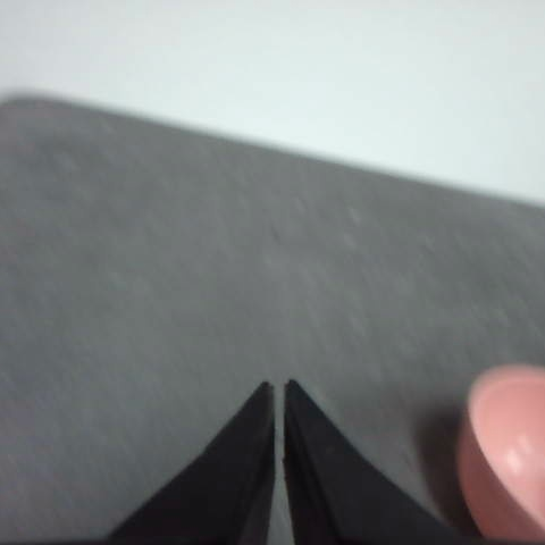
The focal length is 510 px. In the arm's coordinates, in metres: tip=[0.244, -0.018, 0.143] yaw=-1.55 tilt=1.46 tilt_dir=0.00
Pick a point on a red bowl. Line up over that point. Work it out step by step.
Red bowl: pixel (544, 460)
Where the gripper would land: below the picture
Offset right in the picture ≈ 0.171 m
Offset up in the picture ≈ 0.111 m
Picture right, in the arm's axes = (cos(yaw), sin(yaw)) = (cos(-1.55), sin(-1.55)) = (0.021, -1.000)
Picture up, in the arm's axes = (-sin(yaw), cos(yaw)) = (1.000, 0.021)
Move = offset right × picture right + offset up × picture up = 0.171 × (0.021, -1.000) + 0.111 × (1.000, 0.021) = (0.115, -0.169) m
Target = tip + move = (0.244, -0.018) + (0.115, -0.169) = (0.359, -0.187) m
Length of the move = √(0.115² + (-0.169)²) = 0.204 m
Lined up before moving (within 0.02 m)? 0.204 ≥ 0.02, so no
